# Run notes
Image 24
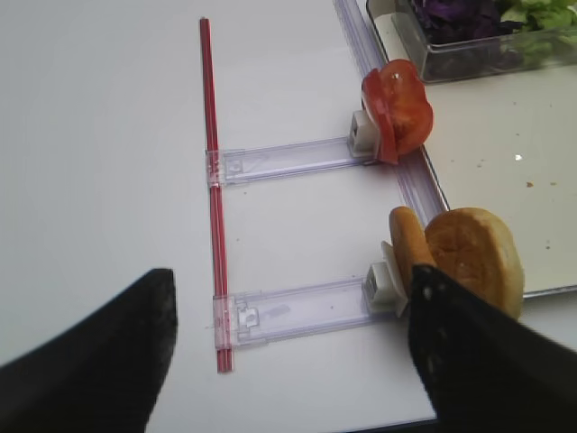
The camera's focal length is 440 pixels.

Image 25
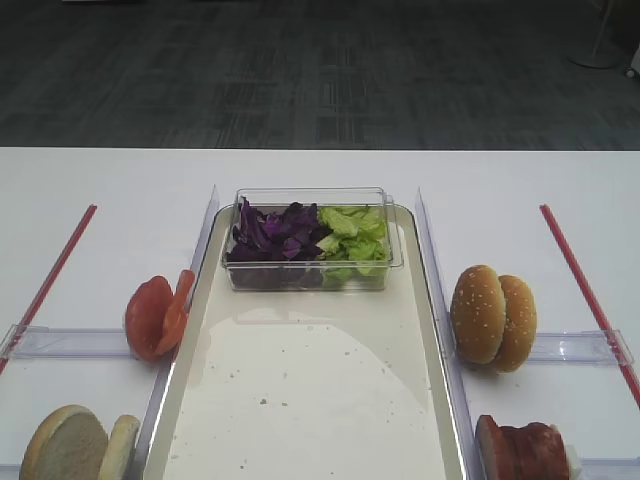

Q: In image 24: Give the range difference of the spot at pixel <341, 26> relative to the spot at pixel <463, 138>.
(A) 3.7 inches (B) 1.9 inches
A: A
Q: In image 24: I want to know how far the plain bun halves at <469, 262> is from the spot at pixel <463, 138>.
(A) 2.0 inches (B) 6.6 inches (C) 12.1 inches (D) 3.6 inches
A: B
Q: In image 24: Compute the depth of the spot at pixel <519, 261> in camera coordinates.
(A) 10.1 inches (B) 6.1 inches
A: A
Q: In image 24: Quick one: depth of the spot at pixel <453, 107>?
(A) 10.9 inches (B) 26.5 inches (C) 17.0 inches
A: C
